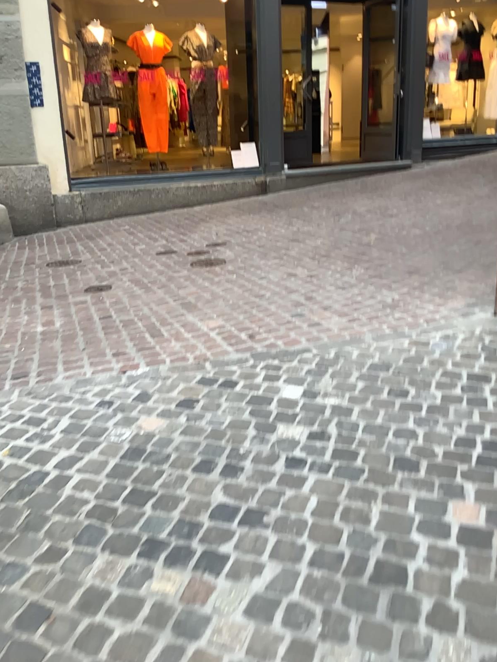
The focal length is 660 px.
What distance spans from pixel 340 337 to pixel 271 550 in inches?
61.2

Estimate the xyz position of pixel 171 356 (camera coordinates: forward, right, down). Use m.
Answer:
(3.24, -0.38, 0.12)

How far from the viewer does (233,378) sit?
2.94 metres

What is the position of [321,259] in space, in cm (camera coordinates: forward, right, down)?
(476, 53, -52)

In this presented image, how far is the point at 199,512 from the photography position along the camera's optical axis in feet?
6.88

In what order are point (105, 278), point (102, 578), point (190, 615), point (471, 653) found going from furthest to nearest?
point (105, 278), point (102, 578), point (190, 615), point (471, 653)

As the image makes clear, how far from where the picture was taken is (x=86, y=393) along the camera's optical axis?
2.91 meters

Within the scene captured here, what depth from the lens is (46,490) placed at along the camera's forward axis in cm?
227

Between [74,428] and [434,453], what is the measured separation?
137 cm

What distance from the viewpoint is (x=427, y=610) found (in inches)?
66.0

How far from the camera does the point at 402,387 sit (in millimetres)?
2745

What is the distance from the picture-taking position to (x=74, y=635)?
5.64ft

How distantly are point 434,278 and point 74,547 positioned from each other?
2866mm

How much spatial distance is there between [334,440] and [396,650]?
2.97ft

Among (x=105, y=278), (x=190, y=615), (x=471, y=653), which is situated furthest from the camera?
(x=105, y=278)

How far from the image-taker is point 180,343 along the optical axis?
339 centimetres

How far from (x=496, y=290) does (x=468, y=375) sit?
0.93 m

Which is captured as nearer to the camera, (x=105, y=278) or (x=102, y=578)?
(x=102, y=578)

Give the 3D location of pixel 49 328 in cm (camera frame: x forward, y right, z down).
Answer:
(383, -114, -2)

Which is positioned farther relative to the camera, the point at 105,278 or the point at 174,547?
the point at 105,278

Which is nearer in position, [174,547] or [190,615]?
[190,615]

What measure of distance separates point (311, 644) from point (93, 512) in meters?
0.85

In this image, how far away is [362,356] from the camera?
10.0ft
